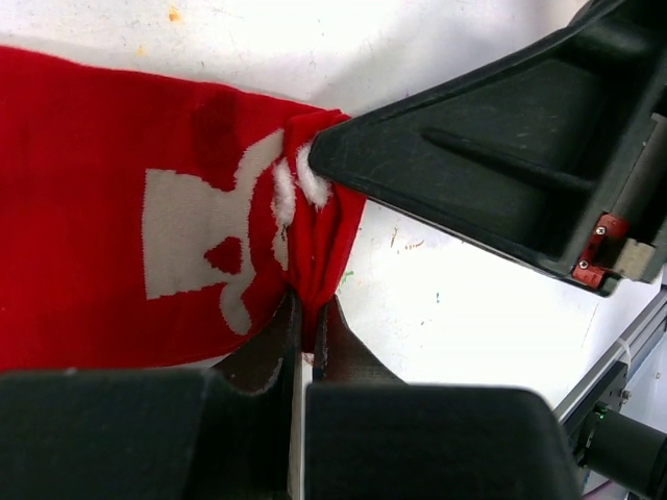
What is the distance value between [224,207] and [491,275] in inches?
7.05

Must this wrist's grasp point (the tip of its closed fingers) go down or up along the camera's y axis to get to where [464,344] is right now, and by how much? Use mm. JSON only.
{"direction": "down", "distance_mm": 37}

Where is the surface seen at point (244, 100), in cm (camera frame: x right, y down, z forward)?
(-2.7, -4.6, 12.4)

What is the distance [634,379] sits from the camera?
0.531 metres

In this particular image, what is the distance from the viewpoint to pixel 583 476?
0.418 m

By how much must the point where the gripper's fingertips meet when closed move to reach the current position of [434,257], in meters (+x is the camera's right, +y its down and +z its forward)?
(0.058, -0.015, 0.058)

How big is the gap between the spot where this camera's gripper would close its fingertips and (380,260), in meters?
0.045

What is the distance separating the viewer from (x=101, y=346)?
110 millimetres

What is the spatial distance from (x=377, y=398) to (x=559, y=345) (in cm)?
36.8

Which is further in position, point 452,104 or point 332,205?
point 332,205

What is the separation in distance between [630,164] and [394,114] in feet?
0.202

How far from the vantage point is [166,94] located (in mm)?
109

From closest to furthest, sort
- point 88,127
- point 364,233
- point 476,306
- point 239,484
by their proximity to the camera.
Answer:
point 239,484 < point 88,127 < point 364,233 < point 476,306

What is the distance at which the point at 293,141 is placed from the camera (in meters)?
0.132

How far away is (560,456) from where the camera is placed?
1.22 inches

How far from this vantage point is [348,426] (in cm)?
3.2

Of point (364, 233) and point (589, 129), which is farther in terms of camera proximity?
point (364, 233)

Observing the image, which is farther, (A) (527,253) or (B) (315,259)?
(B) (315,259)

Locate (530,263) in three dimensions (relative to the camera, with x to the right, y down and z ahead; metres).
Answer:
(0.053, 0.003, 0.108)

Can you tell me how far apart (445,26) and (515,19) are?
0.060m

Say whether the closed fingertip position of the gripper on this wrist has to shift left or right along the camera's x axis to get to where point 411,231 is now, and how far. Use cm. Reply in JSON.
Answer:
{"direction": "right", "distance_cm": 4.3}

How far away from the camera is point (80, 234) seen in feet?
0.334

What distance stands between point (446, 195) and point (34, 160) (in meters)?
0.105

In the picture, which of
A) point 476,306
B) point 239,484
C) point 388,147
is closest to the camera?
point 239,484

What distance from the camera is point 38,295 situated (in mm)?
99

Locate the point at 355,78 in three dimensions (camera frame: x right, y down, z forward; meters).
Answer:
(0.009, -0.066, 0.153)

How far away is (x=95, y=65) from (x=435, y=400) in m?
0.113
